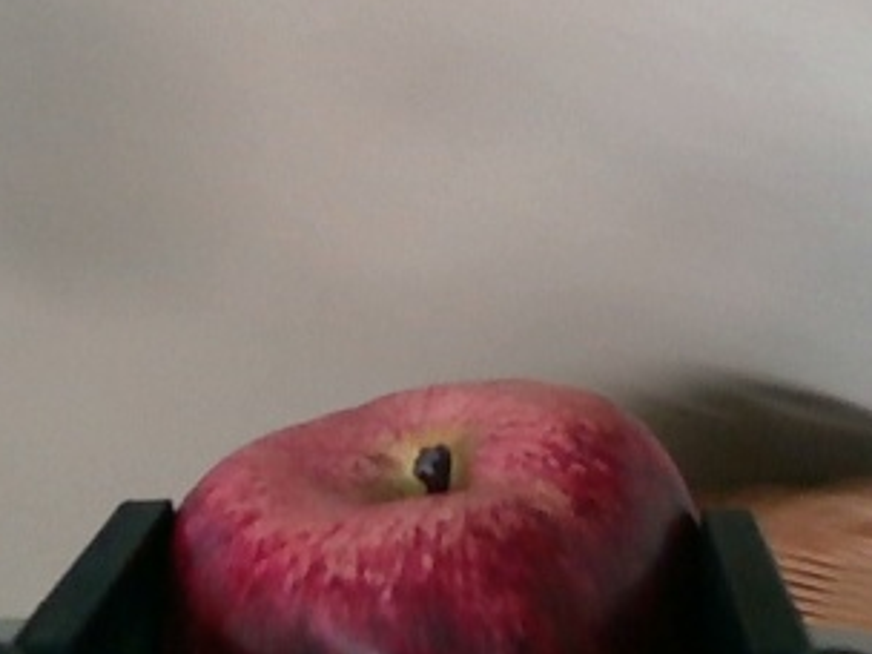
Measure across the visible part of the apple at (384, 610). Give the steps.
Real size: about 6.6 cm
Endpoints: (170, 610), (698, 610)
Size in the image = 698 - 170 = 528 px
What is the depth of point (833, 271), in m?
0.369
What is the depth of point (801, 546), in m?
0.325
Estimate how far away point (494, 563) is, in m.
0.128
